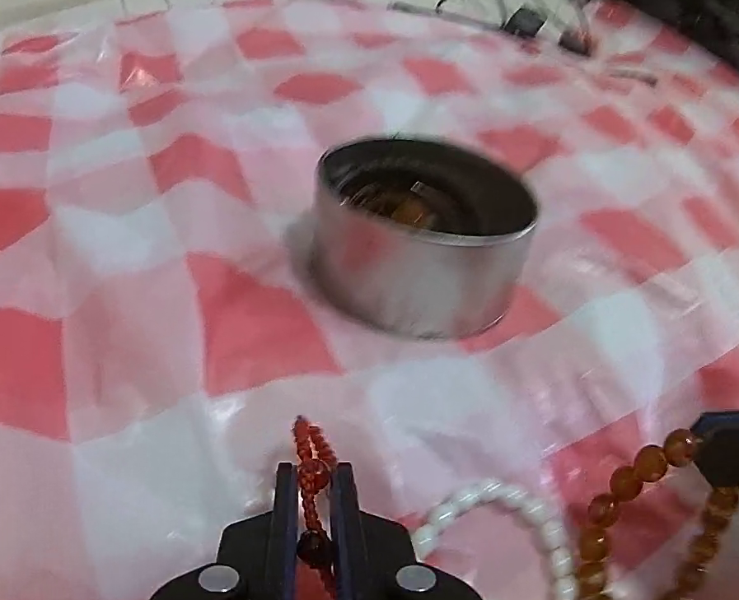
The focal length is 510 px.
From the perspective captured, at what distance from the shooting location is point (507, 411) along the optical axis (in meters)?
0.174

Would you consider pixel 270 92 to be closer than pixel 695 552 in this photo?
No

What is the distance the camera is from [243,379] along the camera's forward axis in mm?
157

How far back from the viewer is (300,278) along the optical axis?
21.6cm

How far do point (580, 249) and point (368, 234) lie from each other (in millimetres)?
130

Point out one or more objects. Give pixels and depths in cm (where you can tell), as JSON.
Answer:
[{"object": "red-and-white checked cloth", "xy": [62, 392], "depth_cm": 13.7}, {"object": "thin red bead bracelet", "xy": [311, 453]}, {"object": "round metal tin", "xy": [425, 244], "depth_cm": 17.9}, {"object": "white bead bracelet", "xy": [507, 516]}, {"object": "cable", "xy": [523, 25]}, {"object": "amber bracelet", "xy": [630, 556]}]

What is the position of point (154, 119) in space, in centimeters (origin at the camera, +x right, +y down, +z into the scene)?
(-13.0, -11.6, 28.4)

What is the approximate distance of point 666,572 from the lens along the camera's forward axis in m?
0.140

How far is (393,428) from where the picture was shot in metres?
0.159

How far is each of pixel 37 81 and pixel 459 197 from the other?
33.7 cm

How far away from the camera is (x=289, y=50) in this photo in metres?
0.408

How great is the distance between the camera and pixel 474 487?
15.1 centimetres

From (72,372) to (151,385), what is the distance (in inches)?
1.21

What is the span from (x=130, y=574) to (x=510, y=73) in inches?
19.29

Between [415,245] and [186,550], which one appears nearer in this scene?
[186,550]

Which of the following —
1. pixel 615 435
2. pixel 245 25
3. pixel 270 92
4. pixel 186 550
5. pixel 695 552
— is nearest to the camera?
pixel 186 550

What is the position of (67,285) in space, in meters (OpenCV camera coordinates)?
(-0.110, -0.008, 0.163)

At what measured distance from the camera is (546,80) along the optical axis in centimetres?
42.3
